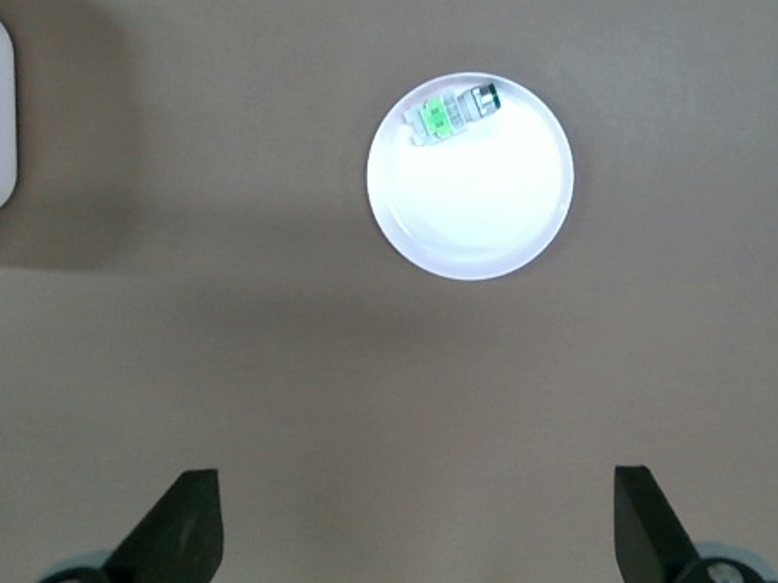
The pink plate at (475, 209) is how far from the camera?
61.7 centimeters, roughly.

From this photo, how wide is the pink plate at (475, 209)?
I'd say 18.6 centimeters.

